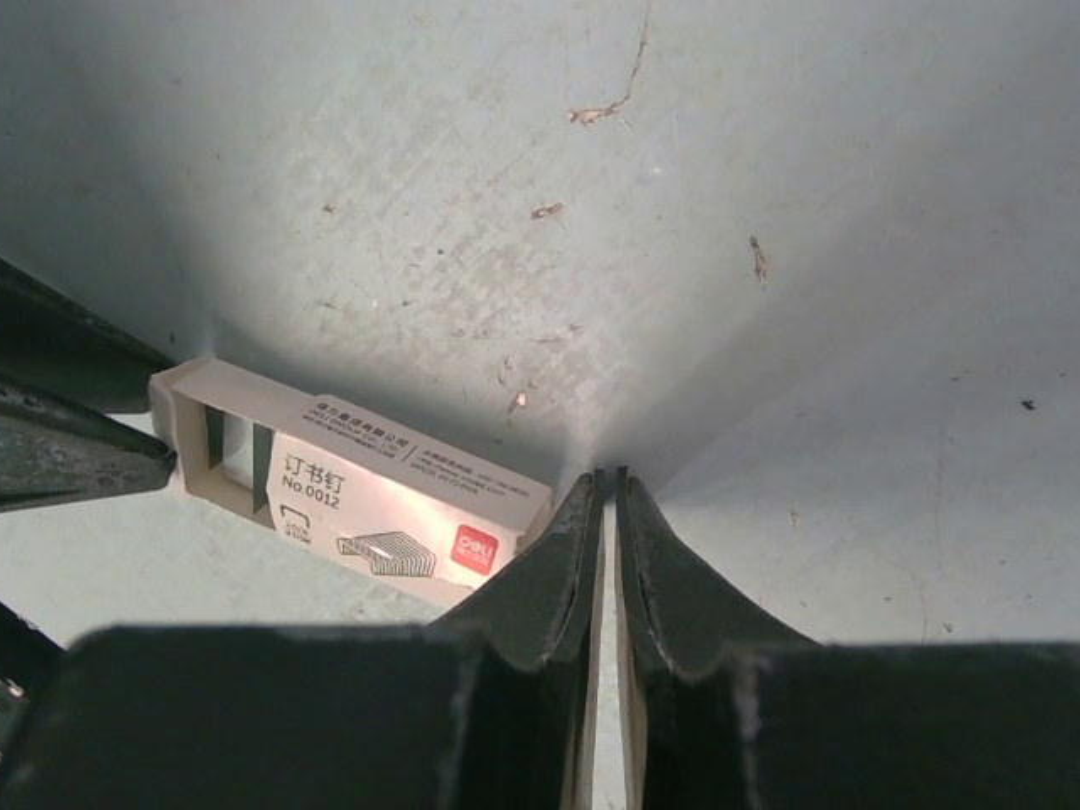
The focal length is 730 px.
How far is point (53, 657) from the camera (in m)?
0.233
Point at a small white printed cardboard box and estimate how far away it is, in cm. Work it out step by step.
Pixel: (388, 502)
Opposite edges: (307, 548), (365, 410)
Apparent size = sqrt((365 - 307)**2 + (548 - 410)**2) = 150 px
Real size ~ 3.1 cm
Depth = focal length * real size / apparent size = 730 * 3.1 / 150 = 15.1 cm
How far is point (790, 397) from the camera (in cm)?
13.4
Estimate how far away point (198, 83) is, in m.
0.129
